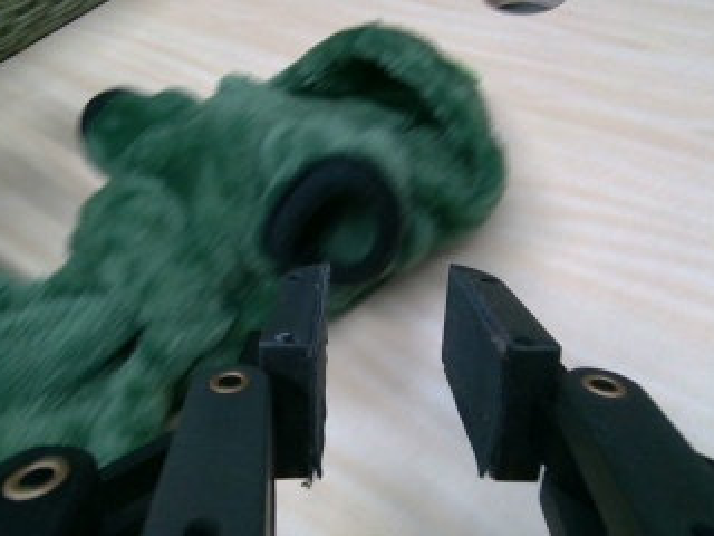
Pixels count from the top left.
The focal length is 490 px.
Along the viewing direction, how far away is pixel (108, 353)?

About 6.3 inches.

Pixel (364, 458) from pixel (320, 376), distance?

About 3.5 inches.

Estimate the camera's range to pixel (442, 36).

About 11.3 inches.

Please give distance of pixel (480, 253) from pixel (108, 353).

About 5.6 inches.

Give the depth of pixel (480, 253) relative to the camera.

About 7.7 inches.

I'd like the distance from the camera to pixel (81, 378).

About 6.2 inches.

